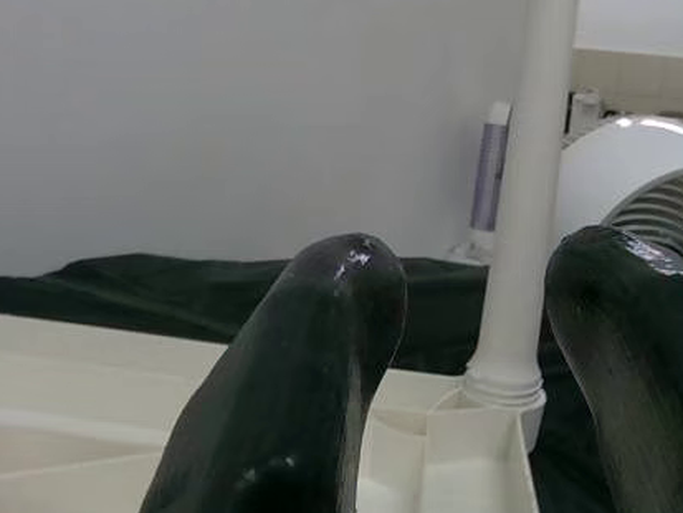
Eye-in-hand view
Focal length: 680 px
- How far away does the spot at pixel (490, 326) sit from the point where this was shot?
- About 0.413 meters.
- Where along the depth axis is the spot at pixel (311, 288), counting from the camera?
- About 0.079 meters.
- What's the range from the camera to the spot at pixel (511, 407)?
- About 0.373 meters.
- closer to camera: the spot at pixel (634, 196) or the spot at pixel (328, 306)?
- The spot at pixel (328, 306).
- Tell me how far into the scene the spot at pixel (620, 305) sits, measured from the camera.
- About 0.075 meters.
